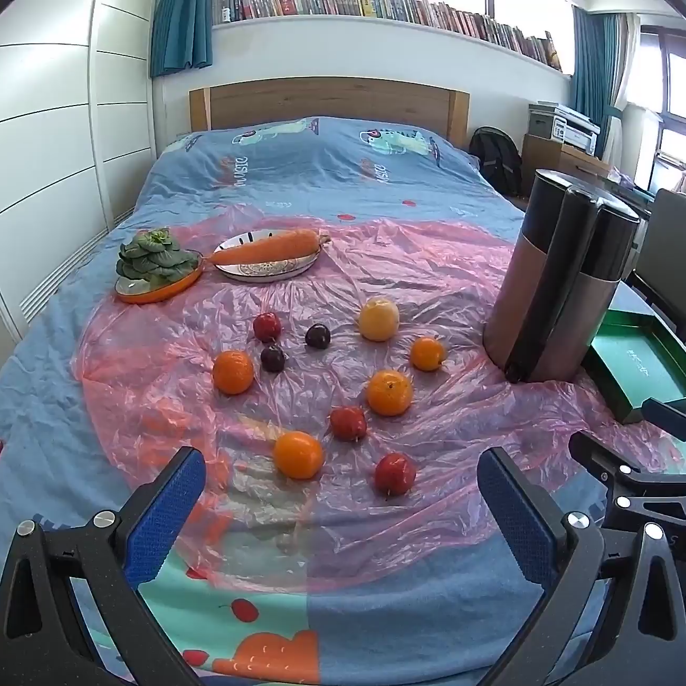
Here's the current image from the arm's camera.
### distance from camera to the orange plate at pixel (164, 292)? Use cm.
The camera is 44.8cm from the orange plate at pixel (164, 292).

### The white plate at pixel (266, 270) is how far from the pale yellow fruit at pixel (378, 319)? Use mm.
That's roughly 231mm.

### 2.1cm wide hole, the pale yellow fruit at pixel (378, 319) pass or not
No.

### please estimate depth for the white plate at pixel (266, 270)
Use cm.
The camera is 50.4cm from the white plate at pixel (266, 270).

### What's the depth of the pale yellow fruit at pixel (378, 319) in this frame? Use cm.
37.1cm.

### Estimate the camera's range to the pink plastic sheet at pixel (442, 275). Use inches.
About 19.1in from the camera.

